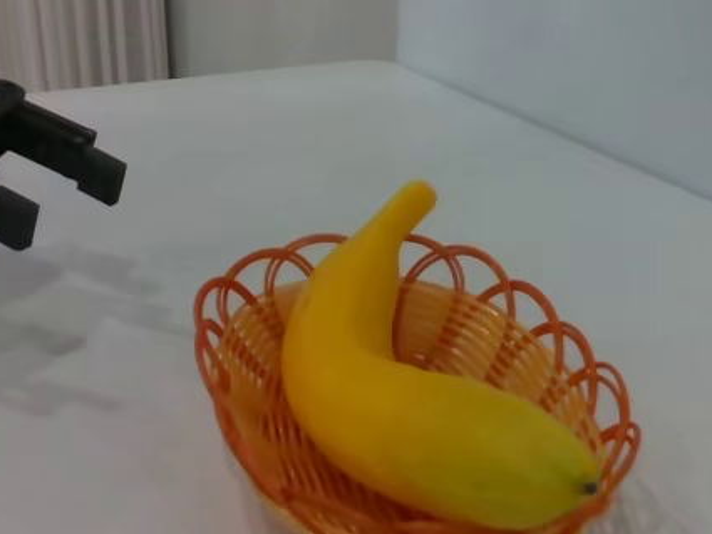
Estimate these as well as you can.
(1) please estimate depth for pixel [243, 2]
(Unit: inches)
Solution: 61.1
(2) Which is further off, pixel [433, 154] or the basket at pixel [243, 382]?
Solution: pixel [433, 154]
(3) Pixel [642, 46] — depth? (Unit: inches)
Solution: 22.9
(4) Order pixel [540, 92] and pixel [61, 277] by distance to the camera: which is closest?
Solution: pixel [61, 277]
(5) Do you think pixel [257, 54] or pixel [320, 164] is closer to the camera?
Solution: pixel [320, 164]
